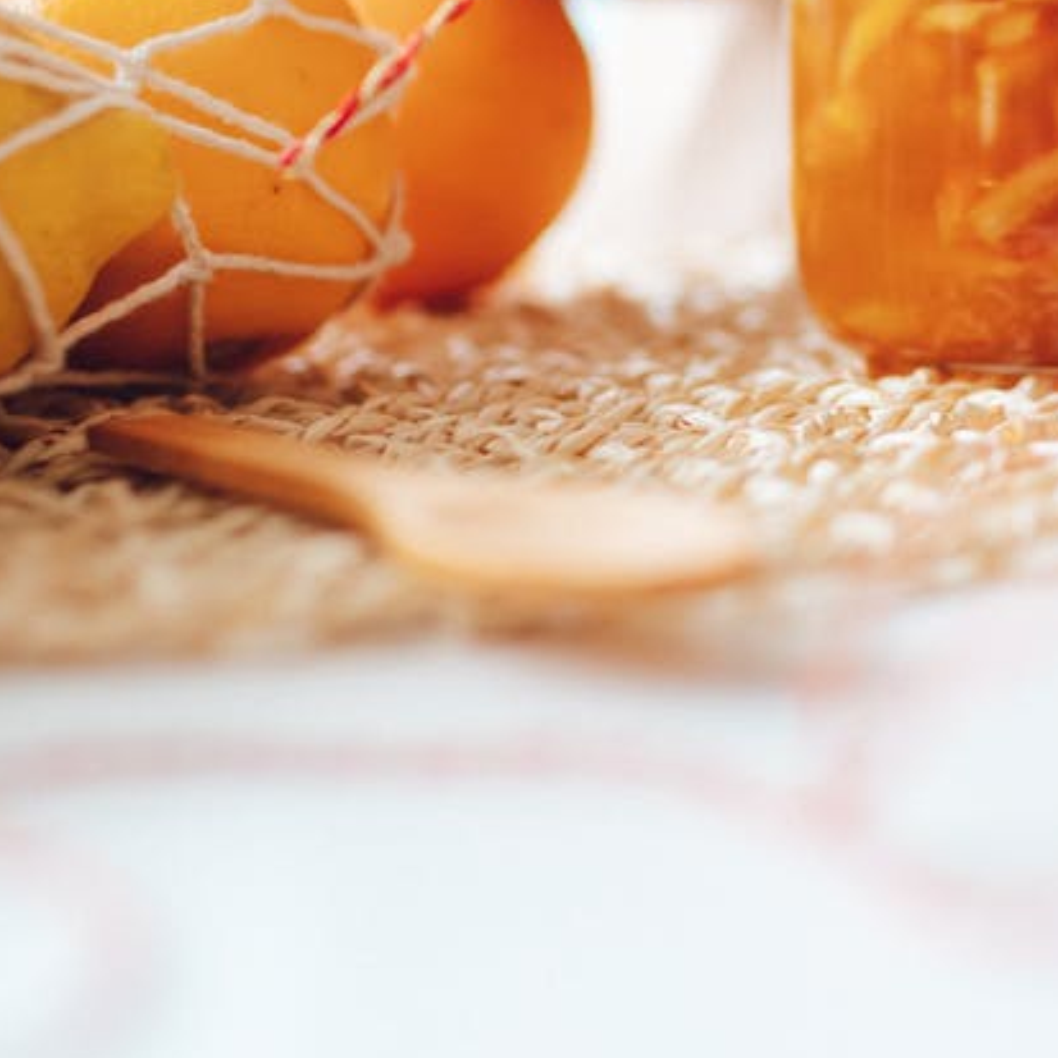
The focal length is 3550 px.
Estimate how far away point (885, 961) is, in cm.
33.7
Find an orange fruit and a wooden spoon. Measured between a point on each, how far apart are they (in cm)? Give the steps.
Orange fruit: at (224, 126), depth ≈ 50.4 cm
Wooden spoon: at (457, 513), depth ≈ 40.4 cm
Offset in the image plane ≈ 6.3 cm
Depth offset = 50.4 - 40.4 = 10.0 cm
Distance = √(offset in the image plane² + depth offset²) = √(6.3² + 10.0²) = 11.8 cm
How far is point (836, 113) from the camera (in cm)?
53.6
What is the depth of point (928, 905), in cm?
34.5
